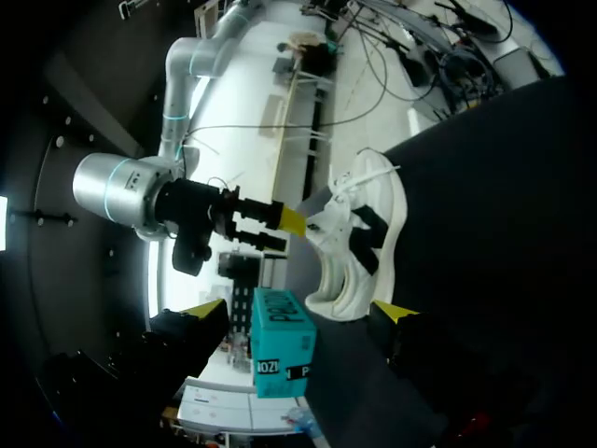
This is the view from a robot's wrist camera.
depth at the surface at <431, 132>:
0.22 m
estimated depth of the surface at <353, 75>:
2.20 m
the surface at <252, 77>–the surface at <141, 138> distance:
2.57 m
